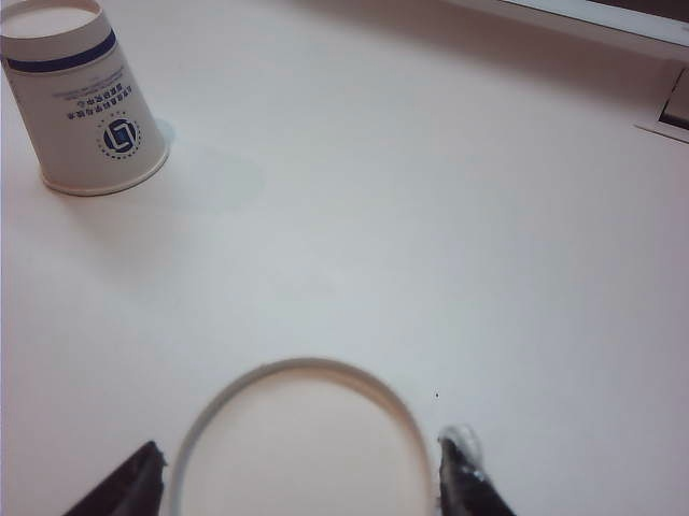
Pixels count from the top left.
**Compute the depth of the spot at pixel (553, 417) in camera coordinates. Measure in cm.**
Close to 19.6 cm.

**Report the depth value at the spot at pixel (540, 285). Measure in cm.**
The depth is 24.0 cm.

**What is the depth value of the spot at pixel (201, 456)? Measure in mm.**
Looks like 100 mm.

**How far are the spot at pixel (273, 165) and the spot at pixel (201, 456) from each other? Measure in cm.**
Just about 22.5 cm.

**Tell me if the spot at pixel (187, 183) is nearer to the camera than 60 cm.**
Yes

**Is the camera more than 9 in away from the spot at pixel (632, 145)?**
Yes

